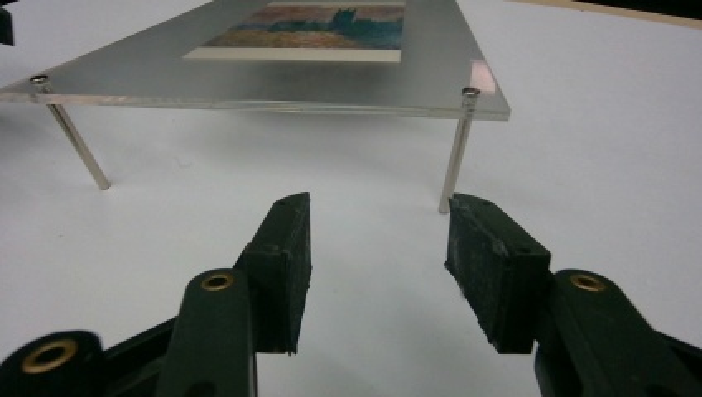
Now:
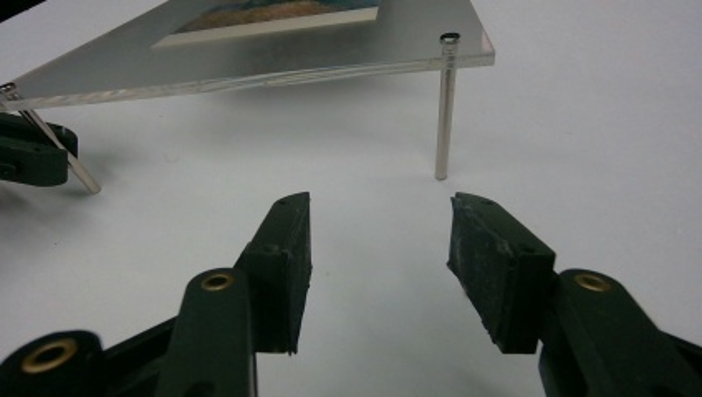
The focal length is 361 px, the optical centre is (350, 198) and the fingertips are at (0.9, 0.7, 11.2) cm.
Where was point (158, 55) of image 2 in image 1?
[187, 66]
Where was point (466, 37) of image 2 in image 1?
[483, 93]
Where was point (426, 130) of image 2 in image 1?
[433, 167]
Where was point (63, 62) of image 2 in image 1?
[90, 59]
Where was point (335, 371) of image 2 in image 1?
[333, 376]
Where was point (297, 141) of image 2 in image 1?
[305, 161]
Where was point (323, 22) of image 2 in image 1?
[349, 57]
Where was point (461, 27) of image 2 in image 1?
[476, 82]
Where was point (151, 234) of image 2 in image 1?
[158, 235]
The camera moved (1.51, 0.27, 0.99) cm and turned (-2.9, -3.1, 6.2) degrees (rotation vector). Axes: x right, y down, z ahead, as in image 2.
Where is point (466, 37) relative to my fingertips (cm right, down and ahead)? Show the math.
In image 1: (483, 93)
Lens distortion: small
With the camera's turn undone = (483, 93) rotated by (2.9, 3.1, -6.2) degrees = (494, 55)
Shift in x = 494 - 466 = 28 px
Pixels from centre = 494 - 350 = 144 px
Depth = (focal length × move right - pixels from centre × move ahead) / shift = (361 × 1.51 - 144 × 0.99) / 28 = (545.11 - 142.56) / 28 = 402.55 / 28 = 14.4 cm
Right of the camera = (x - centre x) × depth / focal length = (466 - 350) × 14.4 / 361 = 4.6 cm
Down from the camera = (y - centre y) × depth / focal length = (37 - 198) × 14.4 / 361 = -6.4 cm
Offset = (right, down, depth) - fingertips = (4.6, -6.4, 14.4) - (0.9, 0.7, 11.2) = (3.7, -7.1, 3.2) cm
Between the fingers? no
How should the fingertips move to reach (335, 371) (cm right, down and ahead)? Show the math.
In image 1: (333, 376)
Lens distortion: small
With the camera's turn undone = (333, 376) rotated by (2.9, 3.1, -6.2) degrees = (371, 354)
Shift in x = 371 - 335 = 36 px
Pixels from centre = 371 - 350 = 21 px
Depth = (focal length × move right - pixels from centre × move ahead) / shift = (361 × 1.51 - 21 × 0.99) / 36 = (545.11 - 20.79) / 36 = 524.32 / 36 = 14.6 cm
Right of the camera = (x - centre x) × depth / focal length = (335 - 350) × 14.6 / 361 = -0.6 cm
Down from the camera = (y - centre y) × depth / focal length = (371 - 198) × 14.6 / 361 = 7.0 cm
Offset = (right, down, depth) - fingertips = (-0.6, 7.0, 14.6) - (0.9, 0.7, 11.2) = (-1.5, 6.3, 3.4) cm
Between the fingers? no
